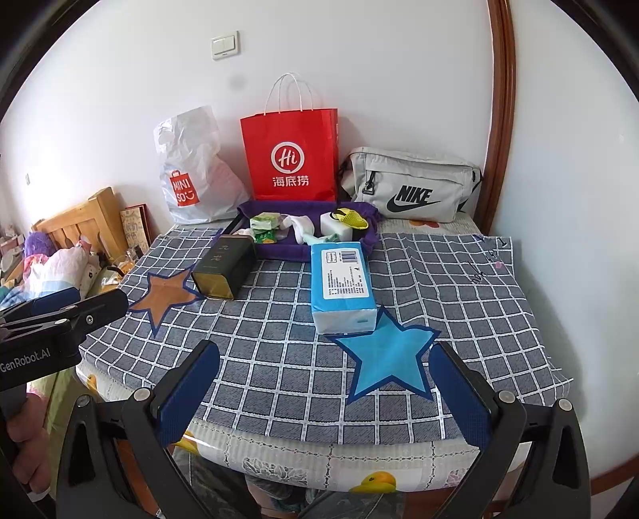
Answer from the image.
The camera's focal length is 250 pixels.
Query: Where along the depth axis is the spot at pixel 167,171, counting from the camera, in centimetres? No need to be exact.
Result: 51 cm
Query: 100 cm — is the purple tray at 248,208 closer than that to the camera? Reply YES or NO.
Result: YES
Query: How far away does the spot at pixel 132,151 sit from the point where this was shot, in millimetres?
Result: 644 mm
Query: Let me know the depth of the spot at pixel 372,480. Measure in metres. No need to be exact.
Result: 0.20 m
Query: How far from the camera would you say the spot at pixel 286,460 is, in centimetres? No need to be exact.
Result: 22 cm
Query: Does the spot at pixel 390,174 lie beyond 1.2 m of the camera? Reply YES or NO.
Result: NO
